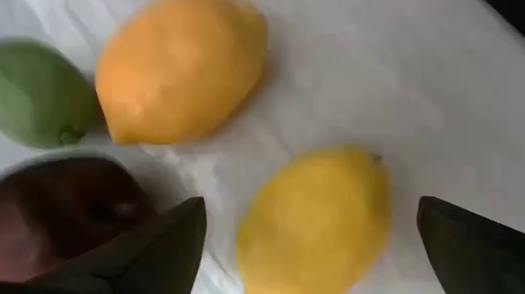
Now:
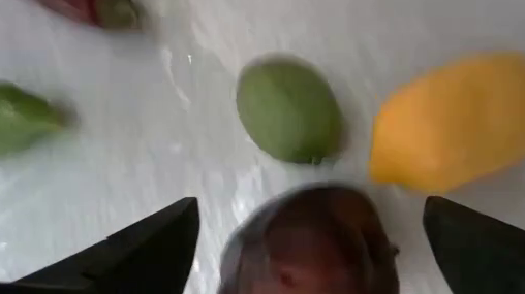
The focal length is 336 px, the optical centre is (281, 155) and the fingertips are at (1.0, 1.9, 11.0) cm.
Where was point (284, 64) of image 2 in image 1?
[0, 47]
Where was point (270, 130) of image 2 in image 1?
[0, 115]
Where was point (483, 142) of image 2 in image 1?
[174, 80]
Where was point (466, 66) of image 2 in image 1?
[154, 8]
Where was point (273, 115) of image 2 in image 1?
out of view
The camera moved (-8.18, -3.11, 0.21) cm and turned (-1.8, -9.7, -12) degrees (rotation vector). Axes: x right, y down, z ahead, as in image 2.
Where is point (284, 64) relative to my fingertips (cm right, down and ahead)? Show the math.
In image 1: (0, 47)
Lens distortion: small
Corrected for the turn = (0, 47) rotated by (1.8, 9.7, 12) degrees = (108, 2)
Parallax in x = 108 - 284 = -176 px
Pixels from centre = 108 - 281 = -173 px
Depth = (focal length * move right - pixels from centre * move ahead) / parallax = (336 * (-8.18) - (-173) * 0.21) / (-176) = (-2748.48 - (-36.33)) / (-176) = -2712.15 / (-176) = 15.4 cm
Right of the camera = (x - centre x) * depth / focal length = (284 - 281) * 15.4 / 336 = 0.1 cm
Down from the camera = (y - centre y) * depth / focal length = (64 - 155) * 15.4 / 336 = -4.2 cm
Offset = (right, down, depth) - fingertips = (0.1, -4.2, 15.4) - (1.0, 1.9, 11.0) = (-0.9, -6.1, 4.4) cm
Between the fingers? no
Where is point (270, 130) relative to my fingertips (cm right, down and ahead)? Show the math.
In image 1: (0, 115)
Lens distortion: small
Corrected for the turn = (0, 115) rotated by (1.8, 9.7, 12) degrees = (97, 63)
Parallax in x = 97 - 270 = -173 px
Pixels from centre = 97 - 281 = -184 px
Depth = (focal length * move right - pixels from centre * move ahead) / parallax = (336 * (-8.18) - (-184) * 0.21) / (-173) = (-2748.48 - (-38.64)) / (-173) = -2709.84 / (-173) = 15.7 cm
Right of the camera = (x - centre x) * depth / focal length = (270 - 281) * 15.7 / 336 = -0.5 cm
Down from the camera = (y - centre y) * depth / focal length = (130 - 155) * 15.7 / 336 = -1.2 cm
Offset = (right, down, depth) - fingertips = (-0.5, -1.2, 15.7) - (1.0, 1.9, 11.0) = (-1.5, -3.1, 4.7) cm
Between the fingers? no
